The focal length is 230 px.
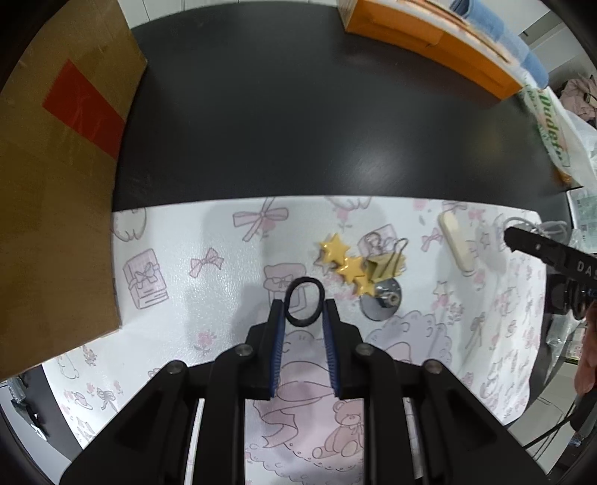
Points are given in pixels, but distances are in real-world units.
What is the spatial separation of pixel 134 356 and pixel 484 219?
0.382m

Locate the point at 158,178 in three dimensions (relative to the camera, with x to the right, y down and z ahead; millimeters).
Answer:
(-119, -57, 156)

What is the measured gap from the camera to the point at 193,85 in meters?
0.164

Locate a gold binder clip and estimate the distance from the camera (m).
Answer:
(385,262), 0.169 m

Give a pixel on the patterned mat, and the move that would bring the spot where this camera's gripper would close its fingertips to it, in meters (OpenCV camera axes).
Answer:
(193, 238), offset (-0.081, -0.041, 0.028)

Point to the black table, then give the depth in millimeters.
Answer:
[299, 119], 176 millimeters

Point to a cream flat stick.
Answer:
(457,242)

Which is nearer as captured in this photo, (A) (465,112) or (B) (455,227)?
(B) (455,227)

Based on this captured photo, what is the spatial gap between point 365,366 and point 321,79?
0.237 m

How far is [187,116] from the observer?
6.38 inches

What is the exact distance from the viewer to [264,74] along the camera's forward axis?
0.175 m

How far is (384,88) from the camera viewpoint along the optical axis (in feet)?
0.634

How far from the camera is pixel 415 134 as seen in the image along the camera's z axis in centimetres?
19.4

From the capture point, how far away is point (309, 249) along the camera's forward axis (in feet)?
0.559

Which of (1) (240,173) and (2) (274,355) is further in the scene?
(1) (240,173)

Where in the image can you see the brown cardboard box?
(56, 208)

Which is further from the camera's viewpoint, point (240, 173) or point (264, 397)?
point (240, 173)

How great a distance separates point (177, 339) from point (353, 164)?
0.666 ft

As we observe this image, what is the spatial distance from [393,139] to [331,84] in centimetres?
8.3

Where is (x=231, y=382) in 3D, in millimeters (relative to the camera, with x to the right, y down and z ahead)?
(-23, 44, 62)

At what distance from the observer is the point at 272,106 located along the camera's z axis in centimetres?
17.4

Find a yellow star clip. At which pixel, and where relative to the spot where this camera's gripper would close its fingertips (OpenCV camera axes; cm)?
[348,263], offset (3.3, -2.3, 3.2)

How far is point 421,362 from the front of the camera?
180 millimetres
